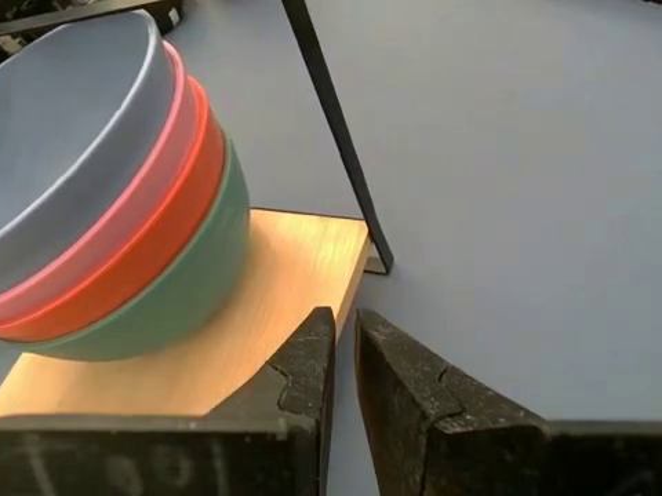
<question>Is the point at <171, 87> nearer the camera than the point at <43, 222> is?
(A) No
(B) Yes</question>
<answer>(A)</answer>
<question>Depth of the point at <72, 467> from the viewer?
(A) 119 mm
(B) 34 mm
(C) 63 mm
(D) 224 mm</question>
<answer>(B)</answer>
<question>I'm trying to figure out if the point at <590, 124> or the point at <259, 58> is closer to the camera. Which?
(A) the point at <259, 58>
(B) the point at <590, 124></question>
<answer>(B)</answer>
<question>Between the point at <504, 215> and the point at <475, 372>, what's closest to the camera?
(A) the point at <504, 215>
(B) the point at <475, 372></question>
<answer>(B)</answer>
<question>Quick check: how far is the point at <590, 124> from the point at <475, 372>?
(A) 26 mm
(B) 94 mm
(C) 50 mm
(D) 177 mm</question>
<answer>(D)</answer>
